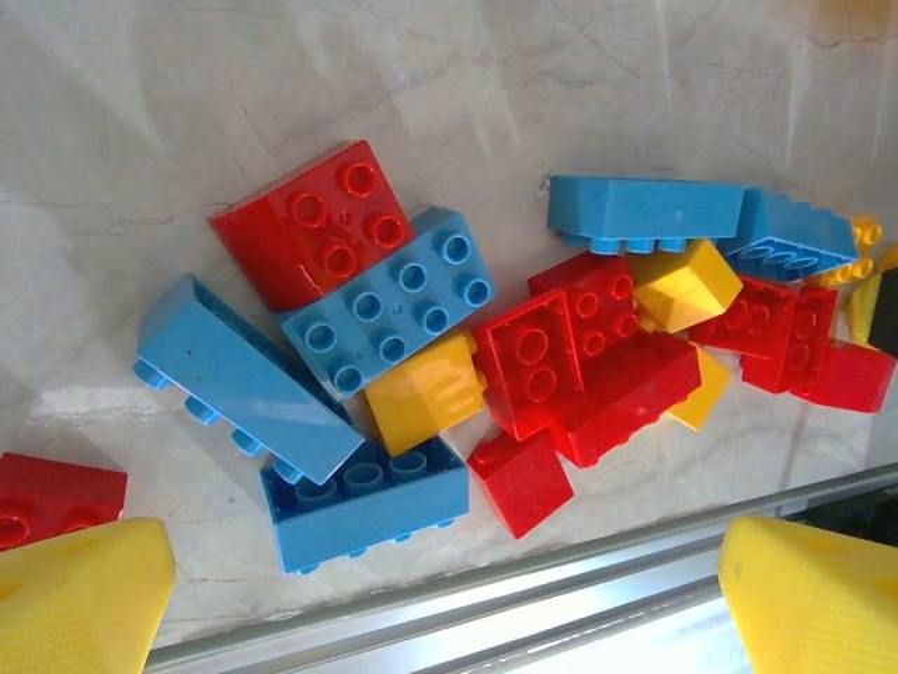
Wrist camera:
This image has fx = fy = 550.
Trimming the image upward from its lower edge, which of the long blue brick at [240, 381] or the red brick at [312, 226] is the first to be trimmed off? the long blue brick
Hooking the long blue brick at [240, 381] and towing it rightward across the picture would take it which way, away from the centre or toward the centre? toward the centre
